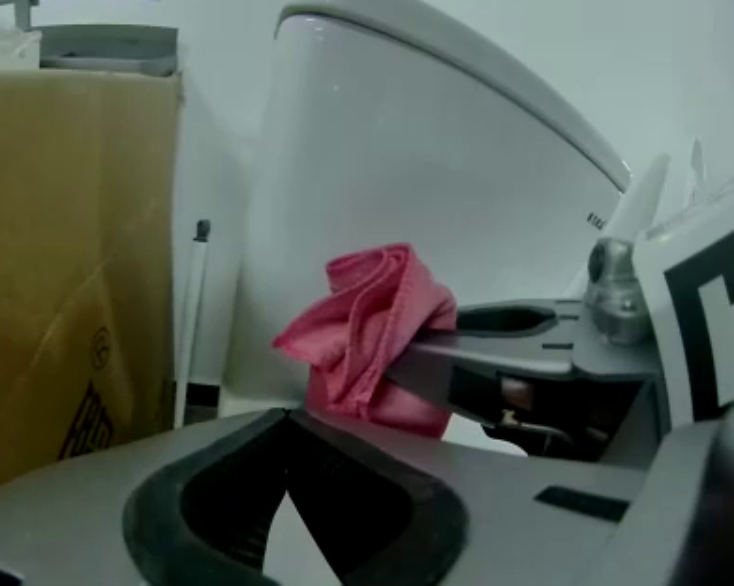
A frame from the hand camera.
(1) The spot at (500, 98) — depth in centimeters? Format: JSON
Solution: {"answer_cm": 15.7}
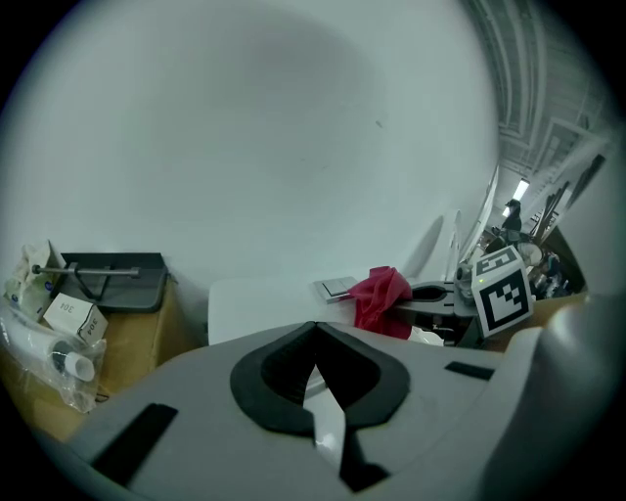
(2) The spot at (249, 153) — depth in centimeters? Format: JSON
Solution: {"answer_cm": 20.5}
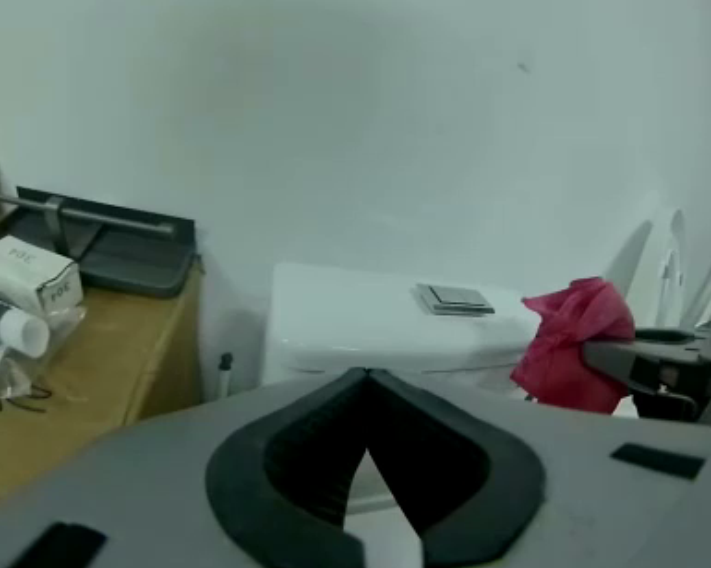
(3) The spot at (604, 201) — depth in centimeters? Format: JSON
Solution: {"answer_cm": 47.9}
